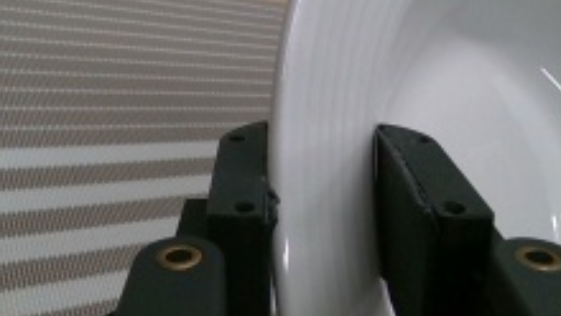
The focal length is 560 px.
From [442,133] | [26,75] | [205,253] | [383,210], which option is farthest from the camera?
[26,75]

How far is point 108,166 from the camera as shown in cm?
26.1

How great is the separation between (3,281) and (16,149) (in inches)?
2.56

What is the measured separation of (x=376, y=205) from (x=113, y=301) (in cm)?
15.5

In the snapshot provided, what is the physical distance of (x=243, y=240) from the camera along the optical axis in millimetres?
77

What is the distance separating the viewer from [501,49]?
7.08 inches

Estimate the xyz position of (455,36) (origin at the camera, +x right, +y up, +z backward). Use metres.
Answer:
(0.053, 0.037, -0.169)

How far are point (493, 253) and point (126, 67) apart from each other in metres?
0.277

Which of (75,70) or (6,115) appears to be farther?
(75,70)

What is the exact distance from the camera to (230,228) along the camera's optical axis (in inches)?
2.99

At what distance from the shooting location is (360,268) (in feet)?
0.299

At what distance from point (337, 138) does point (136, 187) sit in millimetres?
186

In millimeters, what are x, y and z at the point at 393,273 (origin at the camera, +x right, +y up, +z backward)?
(18, -19, -89)

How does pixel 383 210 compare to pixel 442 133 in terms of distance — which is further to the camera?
pixel 442 133

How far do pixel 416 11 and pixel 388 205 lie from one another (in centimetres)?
6.9

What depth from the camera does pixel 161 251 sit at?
2.84 inches

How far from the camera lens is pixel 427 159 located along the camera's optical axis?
8.8 cm

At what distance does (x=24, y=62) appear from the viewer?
27.9 cm

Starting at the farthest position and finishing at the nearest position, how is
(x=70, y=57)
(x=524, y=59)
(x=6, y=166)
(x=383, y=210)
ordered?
(x=70, y=57)
(x=6, y=166)
(x=524, y=59)
(x=383, y=210)

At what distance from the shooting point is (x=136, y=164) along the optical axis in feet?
0.889

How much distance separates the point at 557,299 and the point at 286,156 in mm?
41

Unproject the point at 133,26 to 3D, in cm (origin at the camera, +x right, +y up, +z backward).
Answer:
(-9.2, 8.3, -34.4)
